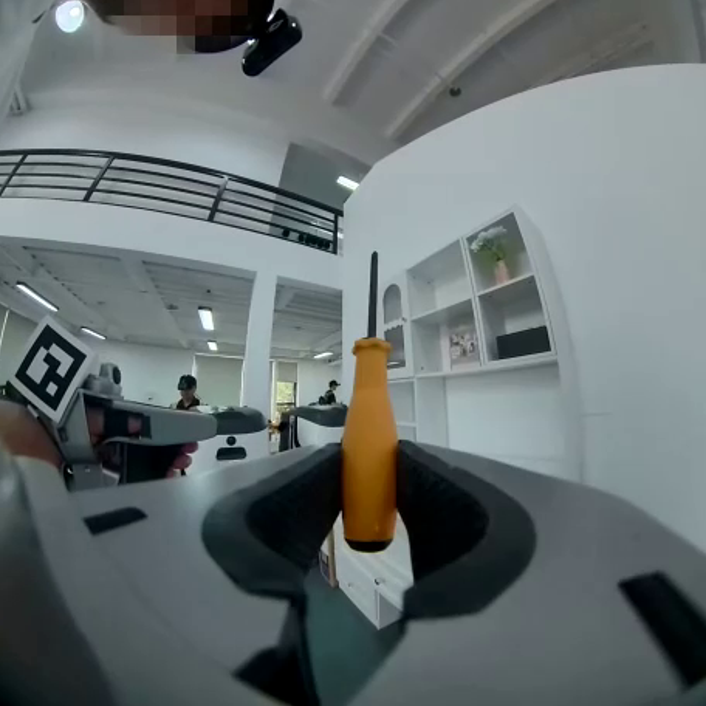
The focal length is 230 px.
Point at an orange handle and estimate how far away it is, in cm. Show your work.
Pixel: (369, 443)
Edges: (342, 445), (397, 445)
Size in pixels = 397 − 342 = 55 px
True size ≈ 2.5 cm
Depth = focal length × true size / size in pixels = 230 × 2.5 / 55 = 10.5 cm
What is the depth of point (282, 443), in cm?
167.4
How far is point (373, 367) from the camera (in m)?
0.12
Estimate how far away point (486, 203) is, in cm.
118.0
